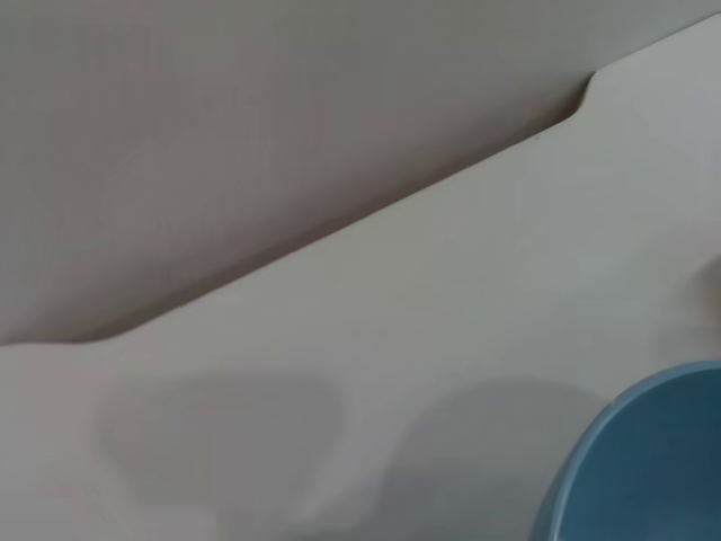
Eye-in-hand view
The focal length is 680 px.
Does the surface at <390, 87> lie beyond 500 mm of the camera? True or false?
false
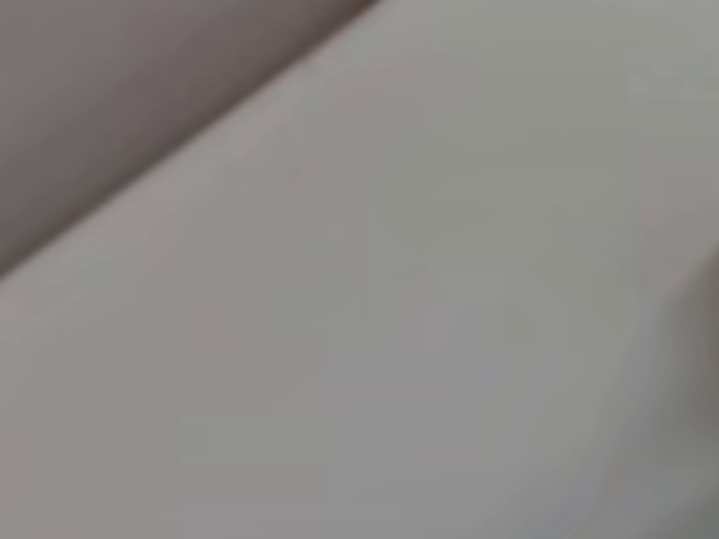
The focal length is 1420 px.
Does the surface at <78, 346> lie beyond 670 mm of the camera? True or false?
false
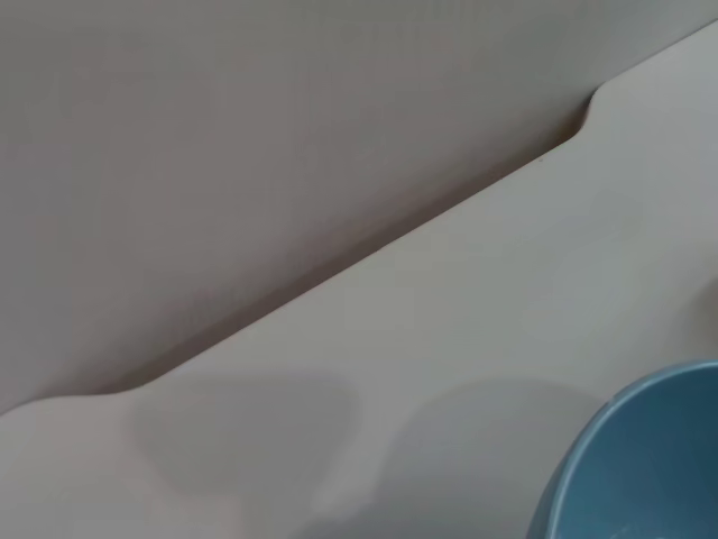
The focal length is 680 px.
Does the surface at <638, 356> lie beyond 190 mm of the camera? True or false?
true
